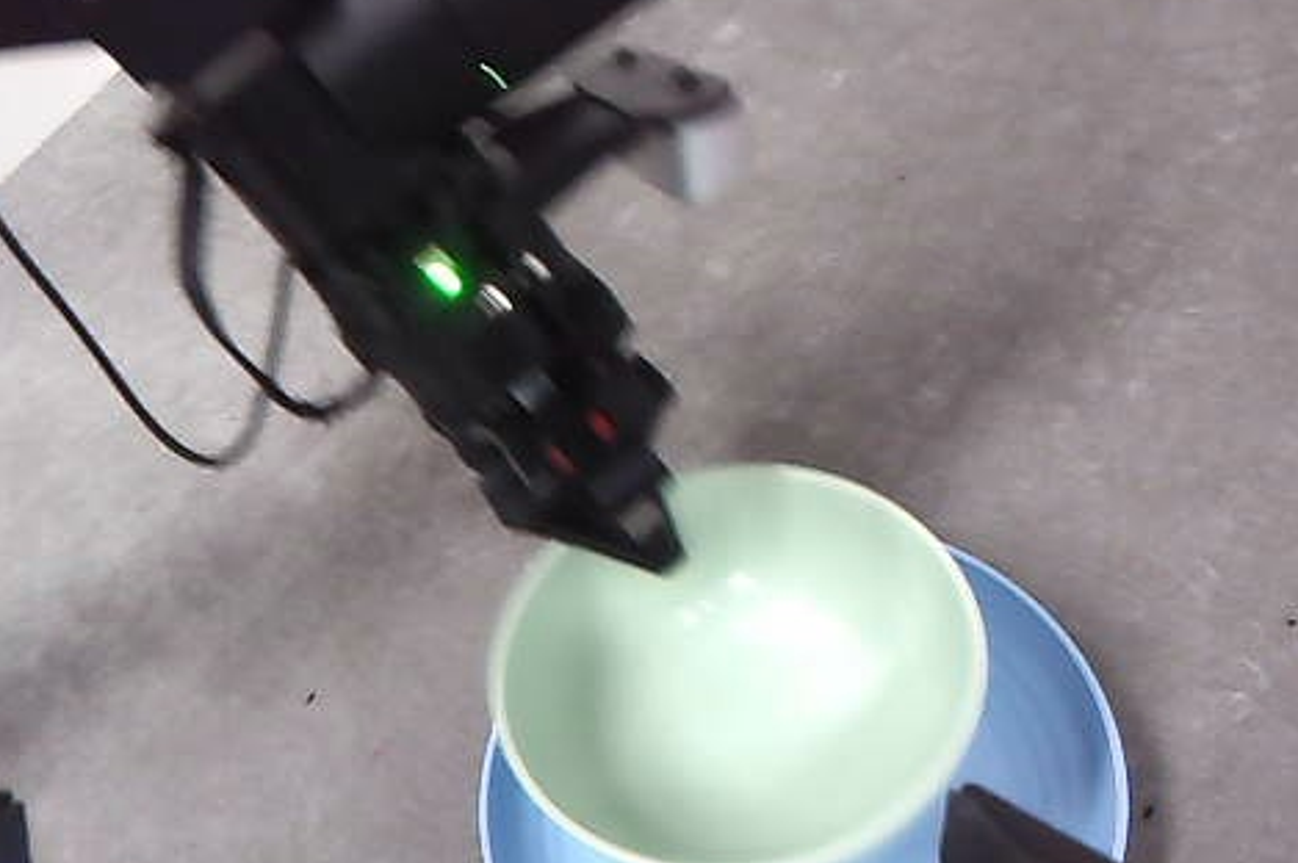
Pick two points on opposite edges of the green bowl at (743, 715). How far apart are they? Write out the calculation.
Actual size: about 13.4 cm
Opposite edges: (535, 798), (953, 563)
Size in the image = sqrt((953 - 535)^2 + (798 - 563)^2) = 480 px
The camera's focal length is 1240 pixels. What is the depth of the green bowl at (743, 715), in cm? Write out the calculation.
Distance = focal length * actual size / size in the image = 1240 * 13.4 / 480 = 34.6 cm
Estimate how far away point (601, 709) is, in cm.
38.5
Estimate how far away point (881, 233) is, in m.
0.552
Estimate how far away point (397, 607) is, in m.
0.518
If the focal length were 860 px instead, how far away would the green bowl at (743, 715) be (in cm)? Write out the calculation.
Distance = focal length * actual size / size in the image = 860 * 13.4 / 480 = 24.0 cm
